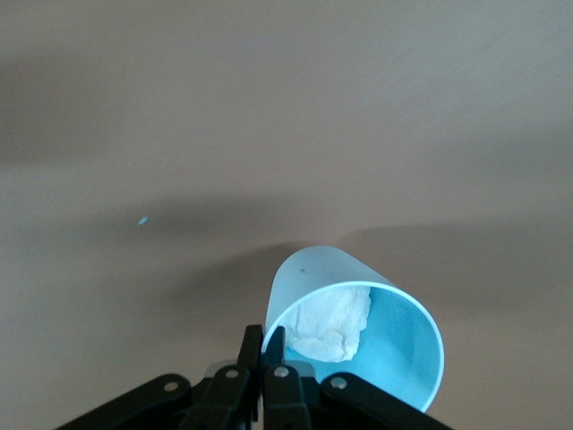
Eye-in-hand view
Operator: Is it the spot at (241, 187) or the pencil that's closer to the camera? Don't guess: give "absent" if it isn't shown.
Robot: absent
